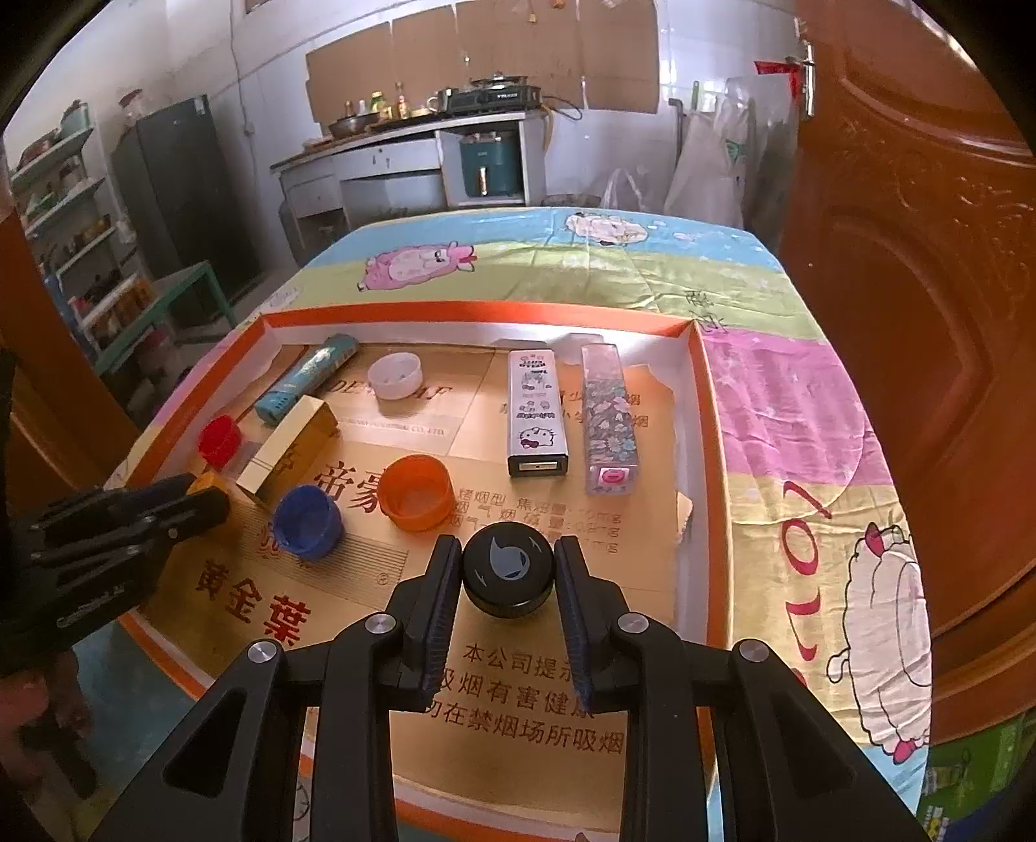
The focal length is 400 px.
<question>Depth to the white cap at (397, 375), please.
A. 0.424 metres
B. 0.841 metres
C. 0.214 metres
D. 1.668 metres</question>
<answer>C. 0.214 metres</answer>
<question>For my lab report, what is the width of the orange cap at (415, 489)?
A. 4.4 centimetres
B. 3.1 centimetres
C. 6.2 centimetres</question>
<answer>B. 3.1 centimetres</answer>
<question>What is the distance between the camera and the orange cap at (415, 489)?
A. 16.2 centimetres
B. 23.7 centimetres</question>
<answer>A. 16.2 centimetres</answer>
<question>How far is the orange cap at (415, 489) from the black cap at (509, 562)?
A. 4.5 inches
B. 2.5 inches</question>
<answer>B. 2.5 inches</answer>
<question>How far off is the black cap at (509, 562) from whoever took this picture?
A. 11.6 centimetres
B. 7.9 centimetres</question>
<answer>A. 11.6 centimetres</answer>
